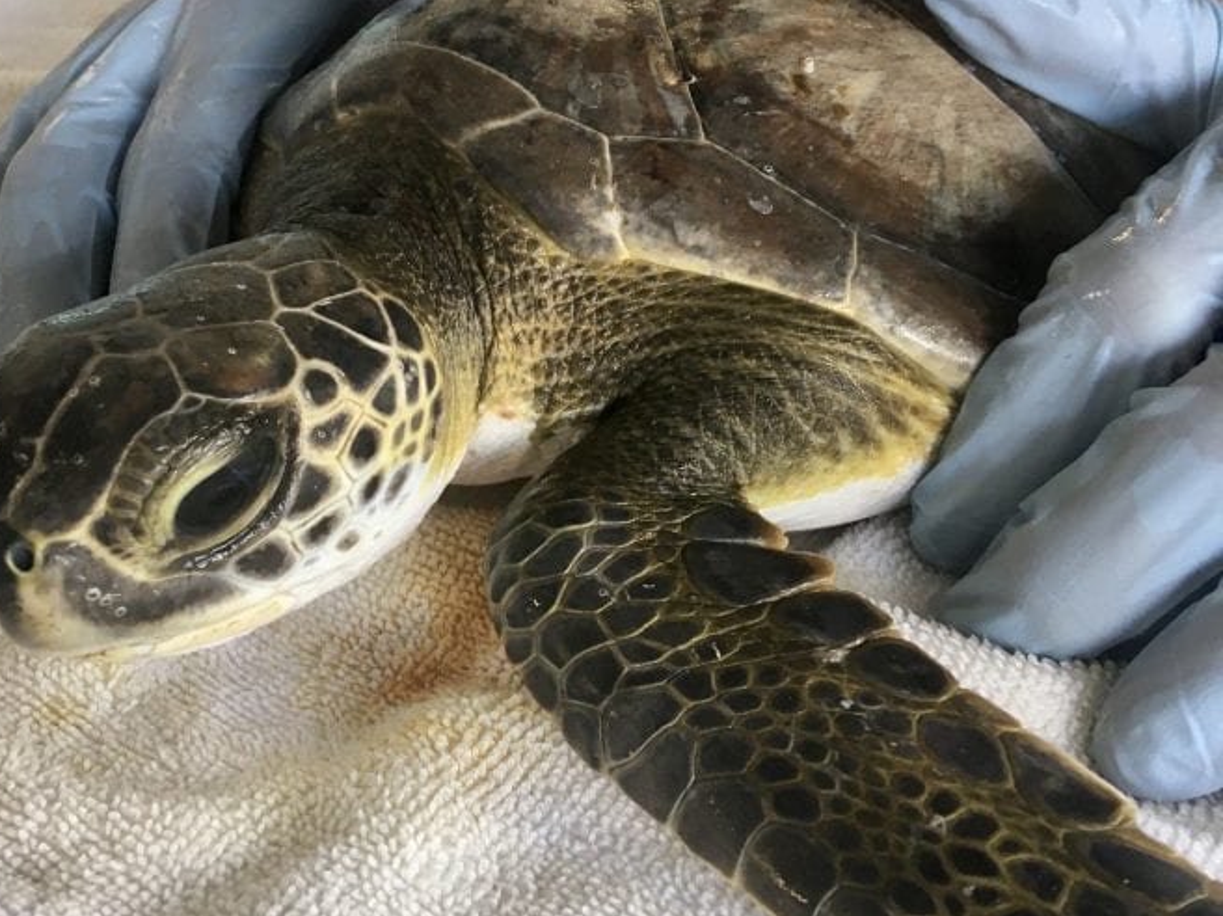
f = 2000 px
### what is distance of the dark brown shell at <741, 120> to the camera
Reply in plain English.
The distance from the camera to the dark brown shell at <741, 120> comes out to 376 millimeters.

